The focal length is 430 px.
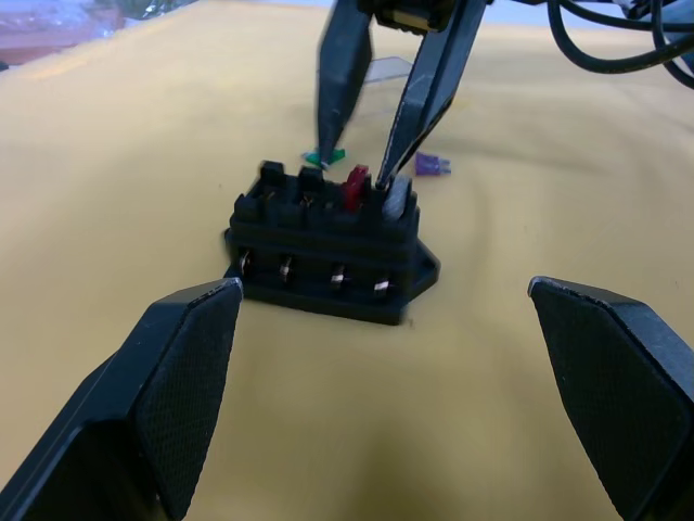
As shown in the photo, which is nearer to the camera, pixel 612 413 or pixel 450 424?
pixel 612 413

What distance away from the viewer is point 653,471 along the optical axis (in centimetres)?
6.2

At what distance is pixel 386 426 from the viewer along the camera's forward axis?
0.119m

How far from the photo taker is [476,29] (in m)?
0.145

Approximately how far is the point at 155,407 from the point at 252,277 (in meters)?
0.097

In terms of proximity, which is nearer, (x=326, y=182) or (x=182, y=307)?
(x=182, y=307)

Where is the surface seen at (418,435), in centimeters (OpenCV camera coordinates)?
(1.9, 4.8, 11.6)

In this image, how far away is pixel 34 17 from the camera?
1.438 ft

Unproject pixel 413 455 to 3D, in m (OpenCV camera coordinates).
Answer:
(0.017, 0.052, 0.111)

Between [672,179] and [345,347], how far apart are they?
0.626 ft

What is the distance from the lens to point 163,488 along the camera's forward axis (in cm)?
6.3

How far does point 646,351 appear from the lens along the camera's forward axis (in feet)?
0.212

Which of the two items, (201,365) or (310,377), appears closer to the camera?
(201,365)

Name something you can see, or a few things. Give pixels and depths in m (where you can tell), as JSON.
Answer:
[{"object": "purple fuse", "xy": [434, 166], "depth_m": 0.219}, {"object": "clear cover", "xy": [385, 71]}, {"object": "grey fuse", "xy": [395, 194], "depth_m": 0.143}, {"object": "red fuse", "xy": [356, 187], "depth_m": 0.146}, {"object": "green fuse", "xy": [338, 154]}]

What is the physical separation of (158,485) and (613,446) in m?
0.073

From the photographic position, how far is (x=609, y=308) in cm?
7.4

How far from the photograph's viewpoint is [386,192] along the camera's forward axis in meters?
0.148

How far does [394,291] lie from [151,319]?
90mm
